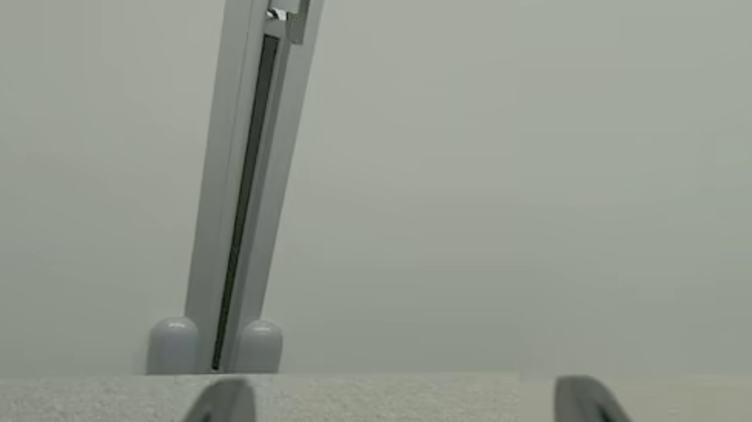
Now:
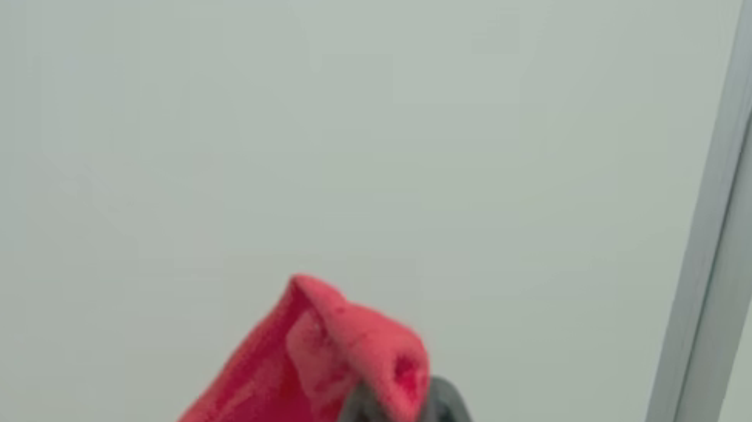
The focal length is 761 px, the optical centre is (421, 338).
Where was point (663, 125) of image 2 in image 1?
out of view
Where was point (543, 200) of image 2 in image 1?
out of view
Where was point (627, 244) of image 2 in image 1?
out of view
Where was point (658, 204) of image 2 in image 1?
out of view
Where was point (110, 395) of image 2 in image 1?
out of view
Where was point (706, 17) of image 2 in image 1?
out of view
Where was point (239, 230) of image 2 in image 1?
out of view
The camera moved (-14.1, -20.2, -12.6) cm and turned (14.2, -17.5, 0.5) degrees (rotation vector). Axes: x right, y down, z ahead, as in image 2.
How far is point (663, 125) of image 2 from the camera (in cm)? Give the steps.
Match in image 1: out of view, so can't triangulate
Estimated depth ≈ 62.6 cm
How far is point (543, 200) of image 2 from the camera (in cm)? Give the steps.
Match in image 1: out of view, so can't triangulate
Estimated depth ≈ 62.6 cm
